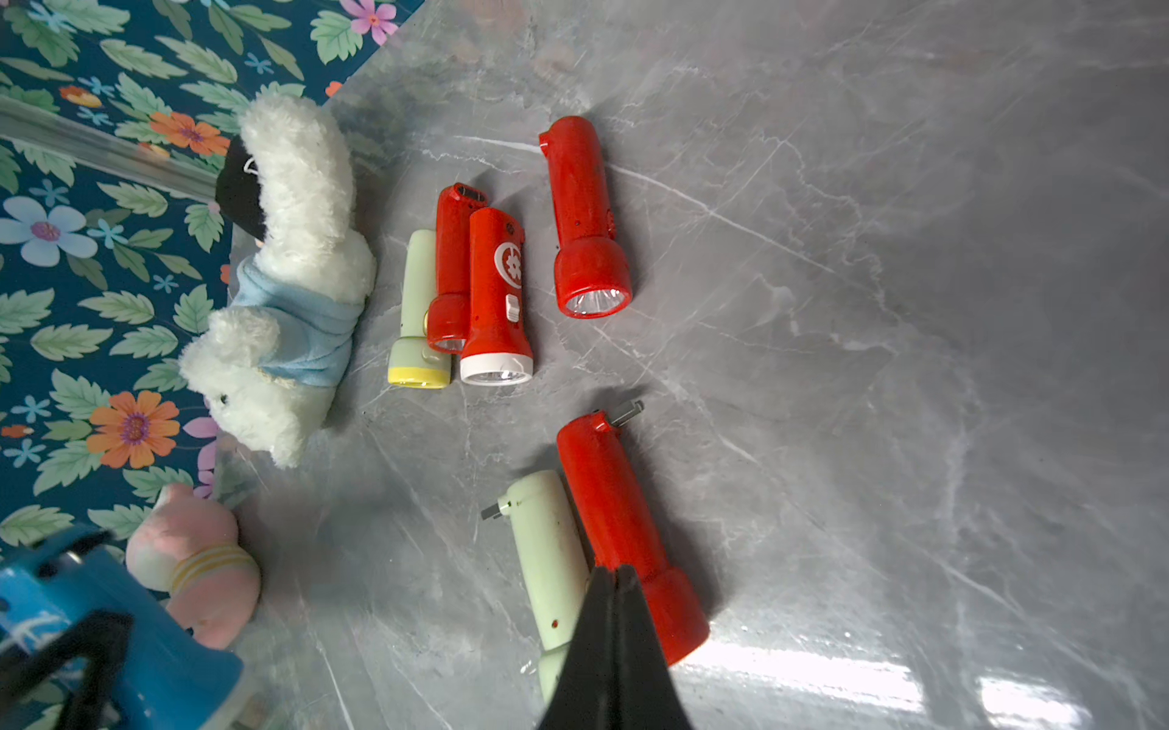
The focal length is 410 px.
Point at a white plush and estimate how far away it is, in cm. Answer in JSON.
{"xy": [314, 254], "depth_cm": 35.1}
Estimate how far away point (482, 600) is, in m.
0.30
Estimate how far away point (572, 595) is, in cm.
23.1
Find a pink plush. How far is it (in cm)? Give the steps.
Location: (189, 558)
Edges: (150, 513), (251, 614)
Span in pixels = sqrt((251 - 150)^2 + (614 - 513)^2) = 143 px
Actual span: about 15.9 cm
Distance = focal length * actual span / span in pixels = 410 * 15.9 / 143 = 45.6 cm
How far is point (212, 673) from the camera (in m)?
0.21
